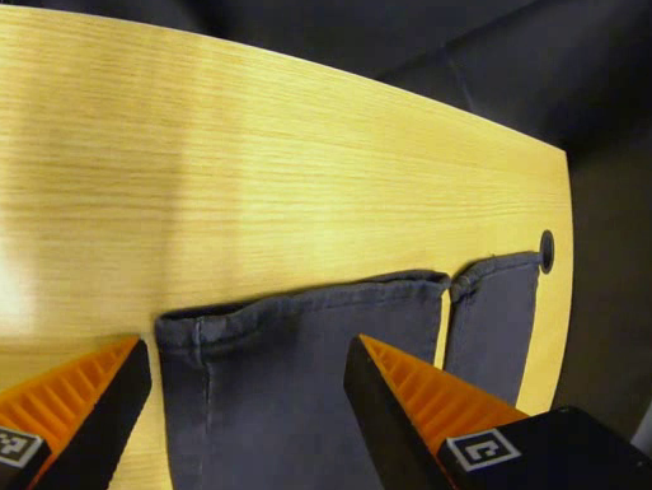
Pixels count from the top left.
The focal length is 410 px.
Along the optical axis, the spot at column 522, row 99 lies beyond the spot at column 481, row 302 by 26.0 centimeters.
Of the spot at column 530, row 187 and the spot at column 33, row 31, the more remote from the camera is the spot at column 530, row 187.
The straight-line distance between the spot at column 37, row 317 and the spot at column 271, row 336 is 9.9 centimeters.
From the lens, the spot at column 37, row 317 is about 11.7 centimeters away.
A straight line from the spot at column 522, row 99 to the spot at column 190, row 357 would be 61.4 centimeters long.
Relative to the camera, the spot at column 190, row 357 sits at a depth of 15.2 centimeters.
